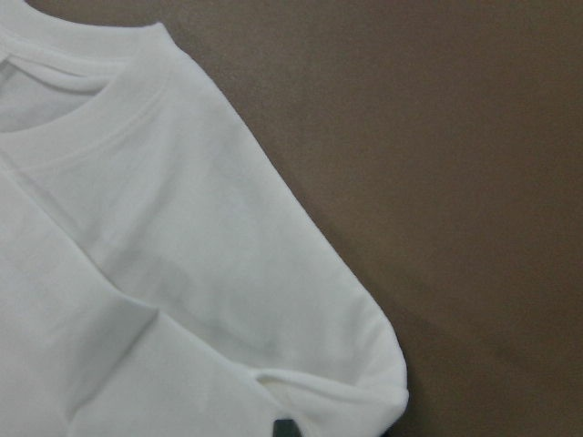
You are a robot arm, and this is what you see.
- Range to the point at x=311, y=354?
A) 16.3 cm
B) 30.5 cm
- A
- Camera-to-point at x=67, y=263 range?
A) 45.2 cm
B) 28.8 cm
C) 18.4 cm
D) 70.7 cm
- C
- How far does the camera sit from the point at x=38, y=357?
A) 17.7 cm
B) 32.3 cm
- A
